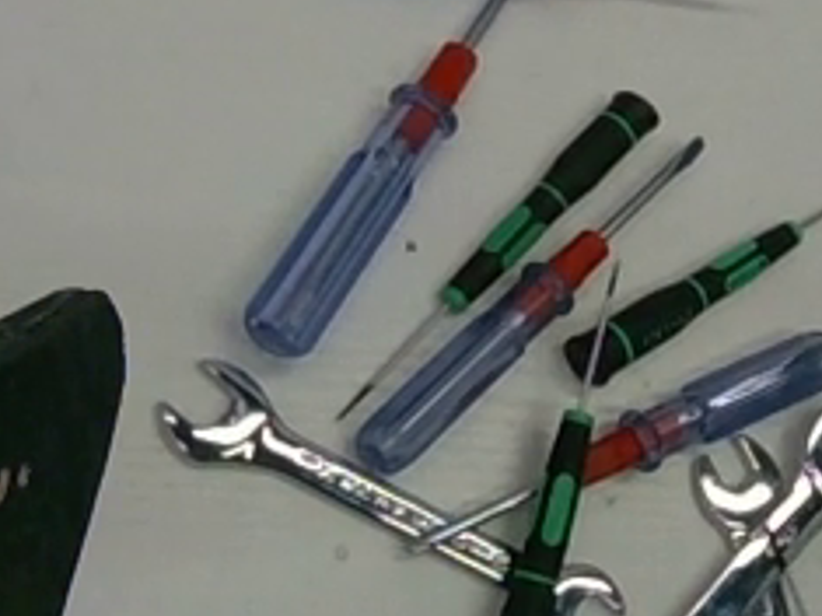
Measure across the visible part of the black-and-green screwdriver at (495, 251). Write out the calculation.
Physical span: about 14.0 cm
Edge pixels: (346, 402), (645, 102)
Span in pixels = sqrt((645 - 346)^2 + (402 - 102)^2) = 424 px
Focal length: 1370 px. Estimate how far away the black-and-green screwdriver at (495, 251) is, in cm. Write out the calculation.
Depth = focal length * physical span / span in pixels = 1370 * 14.0 / 424 = 45.2 cm
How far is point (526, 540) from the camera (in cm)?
39.7
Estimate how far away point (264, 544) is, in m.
0.384
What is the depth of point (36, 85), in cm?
40.6
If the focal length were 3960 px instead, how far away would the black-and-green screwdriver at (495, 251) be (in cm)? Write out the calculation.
Depth = focal length * physical span / span in pixels = 3960 * 14.0 / 424 = 130.8 cm
